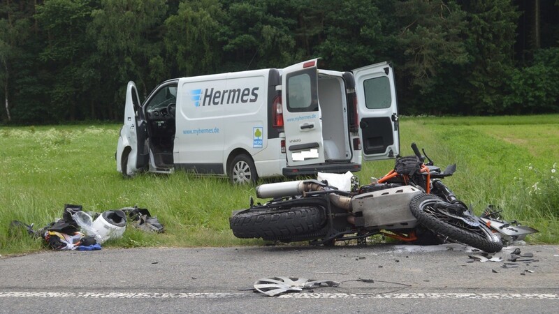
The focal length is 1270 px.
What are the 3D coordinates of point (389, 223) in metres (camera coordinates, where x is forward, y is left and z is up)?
(12.24, -1.06, -0.65)

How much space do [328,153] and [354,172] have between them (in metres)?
0.61

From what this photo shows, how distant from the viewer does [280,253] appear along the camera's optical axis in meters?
12.7

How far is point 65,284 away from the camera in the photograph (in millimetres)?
10359

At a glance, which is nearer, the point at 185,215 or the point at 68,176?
the point at 185,215

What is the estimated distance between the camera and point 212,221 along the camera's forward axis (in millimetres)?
16937

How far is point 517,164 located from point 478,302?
22.9 m

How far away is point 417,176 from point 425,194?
0.84 meters

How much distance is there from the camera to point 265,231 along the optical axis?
12.7m

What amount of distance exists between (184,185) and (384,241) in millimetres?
7880

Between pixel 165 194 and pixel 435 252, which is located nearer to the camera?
pixel 435 252

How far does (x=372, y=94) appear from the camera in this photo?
24516mm

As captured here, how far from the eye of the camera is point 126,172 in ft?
87.8

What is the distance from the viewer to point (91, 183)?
2341 cm

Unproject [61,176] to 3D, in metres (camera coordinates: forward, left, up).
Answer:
(28.53, 4.92, -0.45)

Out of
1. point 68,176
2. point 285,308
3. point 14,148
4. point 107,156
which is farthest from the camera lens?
point 14,148

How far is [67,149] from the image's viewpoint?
49.3 meters

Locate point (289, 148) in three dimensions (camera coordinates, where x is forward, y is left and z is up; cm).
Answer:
(2152, -17, 14)

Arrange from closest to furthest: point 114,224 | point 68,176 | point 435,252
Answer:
1. point 435,252
2. point 114,224
3. point 68,176

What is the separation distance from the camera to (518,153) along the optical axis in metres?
38.2

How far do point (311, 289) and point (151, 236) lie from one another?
5948mm

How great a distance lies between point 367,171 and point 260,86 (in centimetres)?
351

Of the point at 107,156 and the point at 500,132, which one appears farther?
the point at 500,132
